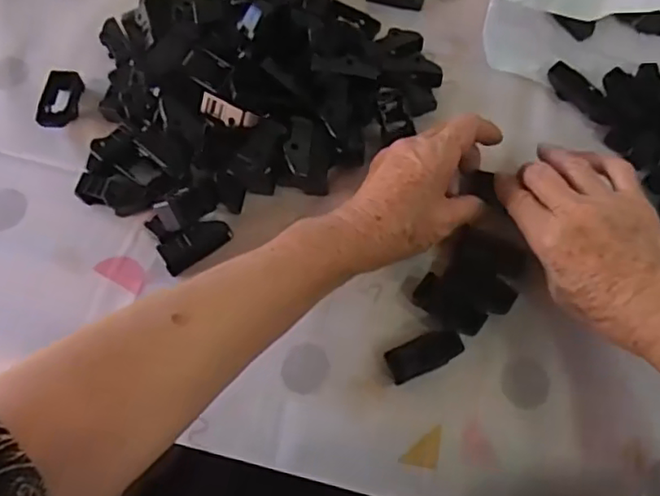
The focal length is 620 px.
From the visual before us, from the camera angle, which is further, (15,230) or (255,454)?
(15,230)

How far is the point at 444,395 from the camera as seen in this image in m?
0.399

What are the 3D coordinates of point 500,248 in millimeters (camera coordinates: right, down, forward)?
(121, 0, 426)

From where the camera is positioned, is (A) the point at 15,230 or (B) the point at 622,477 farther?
(A) the point at 15,230

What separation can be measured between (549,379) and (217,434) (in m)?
0.221

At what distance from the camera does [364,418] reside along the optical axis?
1.320 feet

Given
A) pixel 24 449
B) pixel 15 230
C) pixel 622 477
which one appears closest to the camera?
pixel 24 449

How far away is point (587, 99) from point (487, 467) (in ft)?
0.948

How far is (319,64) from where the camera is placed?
1.470 ft

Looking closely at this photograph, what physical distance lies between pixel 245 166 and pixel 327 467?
0.680ft

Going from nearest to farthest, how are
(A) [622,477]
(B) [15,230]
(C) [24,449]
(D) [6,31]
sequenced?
(C) [24,449] < (A) [622,477] < (B) [15,230] < (D) [6,31]

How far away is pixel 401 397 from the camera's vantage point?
40.2 centimetres

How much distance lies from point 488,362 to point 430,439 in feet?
0.205

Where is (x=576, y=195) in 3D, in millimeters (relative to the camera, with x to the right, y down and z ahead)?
(159, -34, 386)

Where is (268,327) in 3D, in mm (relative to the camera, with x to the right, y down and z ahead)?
(-33, 44, 349)

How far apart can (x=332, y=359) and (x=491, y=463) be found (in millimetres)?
122

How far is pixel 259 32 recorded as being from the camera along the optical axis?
17.63 inches

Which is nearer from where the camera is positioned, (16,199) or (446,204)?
(446,204)

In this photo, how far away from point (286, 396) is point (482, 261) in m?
0.161

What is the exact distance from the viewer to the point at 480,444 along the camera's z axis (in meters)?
0.394

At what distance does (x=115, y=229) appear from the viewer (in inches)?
17.92

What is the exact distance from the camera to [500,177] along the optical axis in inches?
17.38

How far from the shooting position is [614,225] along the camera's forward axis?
360 mm
